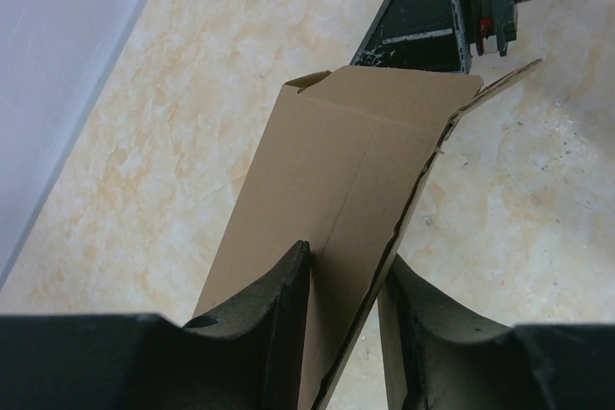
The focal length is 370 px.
### How far does the hand have to reach forward to get level with the paper box located at [351, 144]? Give it in cm. Round it.
3 cm in the pointing direction.

